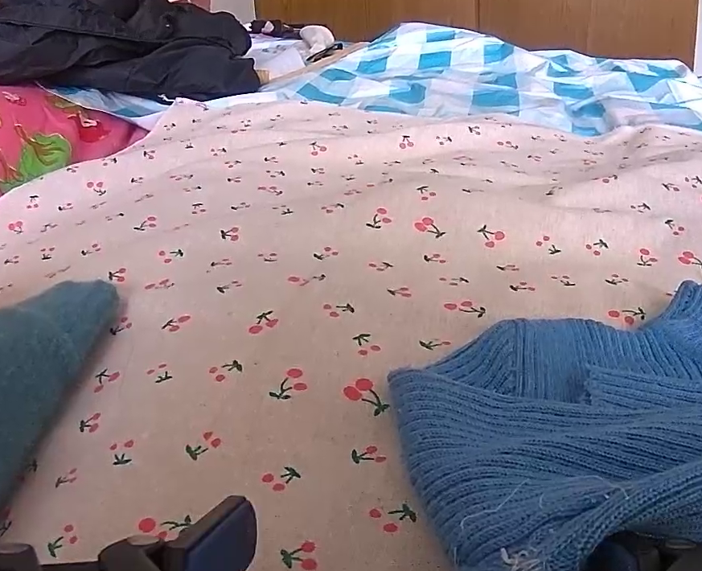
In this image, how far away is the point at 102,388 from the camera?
23.9 cm

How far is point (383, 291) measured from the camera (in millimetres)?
283

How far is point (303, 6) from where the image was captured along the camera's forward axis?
2.100 metres

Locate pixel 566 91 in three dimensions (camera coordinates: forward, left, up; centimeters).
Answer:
(71.2, -26.9, 25.8)

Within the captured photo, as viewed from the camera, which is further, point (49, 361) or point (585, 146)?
point (585, 146)

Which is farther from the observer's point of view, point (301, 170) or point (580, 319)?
point (301, 170)

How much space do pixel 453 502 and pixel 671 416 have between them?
74mm

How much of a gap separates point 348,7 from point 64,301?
209.1 centimetres

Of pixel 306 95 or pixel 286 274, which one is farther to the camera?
pixel 306 95

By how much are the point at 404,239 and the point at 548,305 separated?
9.6 centimetres

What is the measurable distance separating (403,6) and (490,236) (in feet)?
6.424

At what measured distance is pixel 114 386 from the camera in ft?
0.782

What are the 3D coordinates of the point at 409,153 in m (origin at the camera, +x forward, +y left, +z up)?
(0.482, -0.046, 0.109)

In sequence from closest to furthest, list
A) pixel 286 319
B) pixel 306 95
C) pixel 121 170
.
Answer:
pixel 286 319 → pixel 121 170 → pixel 306 95

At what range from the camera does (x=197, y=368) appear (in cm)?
23.8

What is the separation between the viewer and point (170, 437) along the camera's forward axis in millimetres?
206

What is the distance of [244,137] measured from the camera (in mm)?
525

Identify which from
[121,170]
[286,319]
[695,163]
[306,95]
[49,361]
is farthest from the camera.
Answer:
[306,95]

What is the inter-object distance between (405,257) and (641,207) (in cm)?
16.3

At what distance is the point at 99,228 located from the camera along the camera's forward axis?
0.375 meters

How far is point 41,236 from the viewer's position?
379mm

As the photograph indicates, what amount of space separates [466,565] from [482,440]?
0.045 m

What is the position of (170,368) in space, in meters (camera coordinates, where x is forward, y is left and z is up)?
(0.240, 0.075, -0.033)
